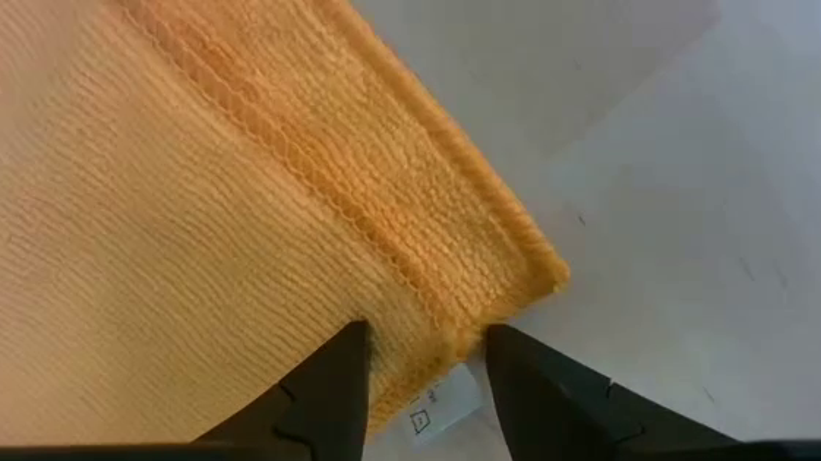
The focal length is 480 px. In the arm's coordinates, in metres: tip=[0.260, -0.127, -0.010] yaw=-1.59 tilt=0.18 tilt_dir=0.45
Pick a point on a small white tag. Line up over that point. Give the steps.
Small white tag: pixel (433, 407)
Spot straight below the gripper: (442, 342)
Gap right in the image ≈ -0.002 m
Gap up in the image ≈ -0.018 m
Image right, in the arm's axes = (cos(yaw), sin(yaw)) = (cos(-1.59), sin(-1.59)) = (-0.019, -1.000)
Image up, in the arm's axes = (-sin(yaw), cos(yaw)) = (1.000, -0.019)
Move = gap right * image right + gap up * image up = -0.002 * (-0.019, -1.000) + (-0.018) * (1.000, -0.019) = (-0.018, 0.002) m
New position = tip + move = (0.260, -0.127) + (-0.018, 0.002) = (0.242, -0.125) m
Distance to move = sqrt((-0.018)^2 + 0.002^2) = 0.018 m
Lined up to begin with (within 0.02 m)? 0.018 < 0.02, so yes
